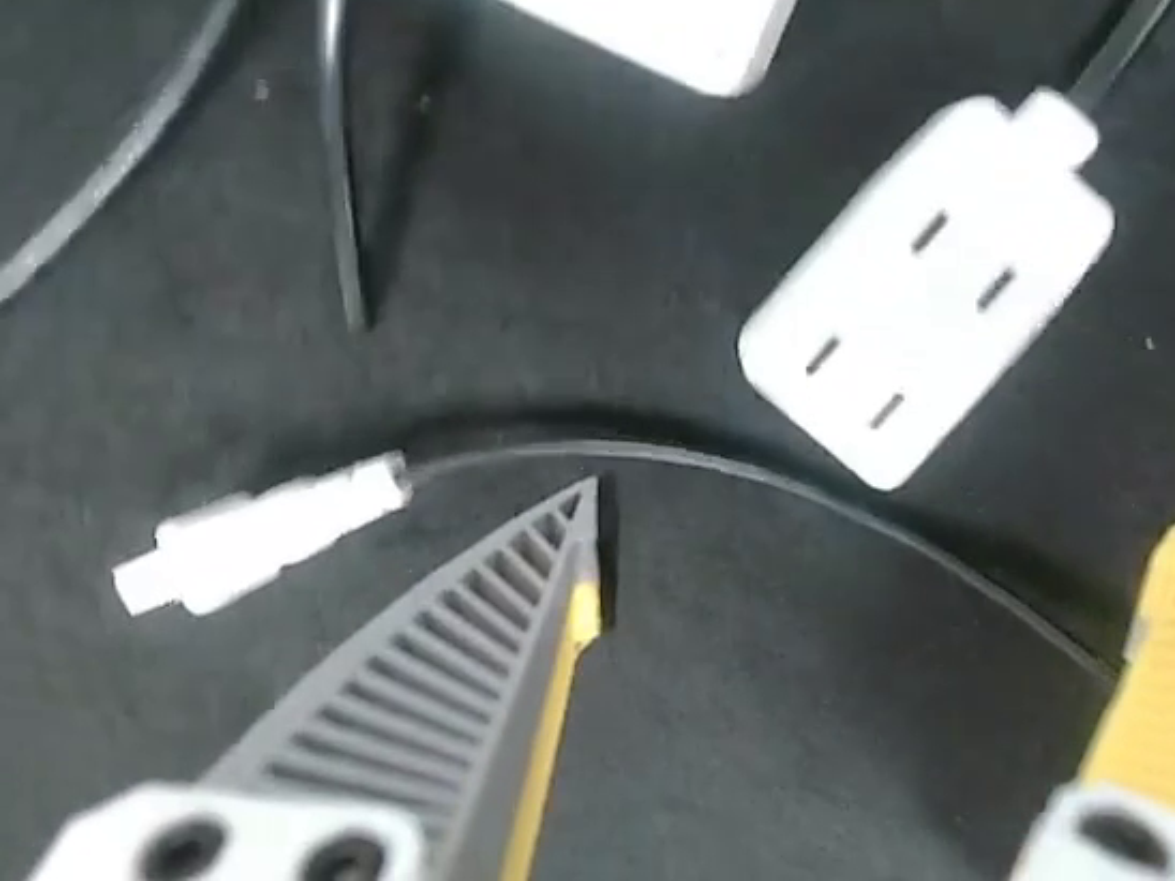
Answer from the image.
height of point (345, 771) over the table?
9.2 cm
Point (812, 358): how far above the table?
1.5 cm
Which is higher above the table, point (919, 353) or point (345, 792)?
point (345, 792)
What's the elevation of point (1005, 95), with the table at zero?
0.0 cm
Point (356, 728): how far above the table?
8.7 cm
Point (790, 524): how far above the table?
0.0 cm
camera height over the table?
15.5 cm
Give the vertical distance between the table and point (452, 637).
7.4 cm
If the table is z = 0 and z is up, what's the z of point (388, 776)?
9.1 cm
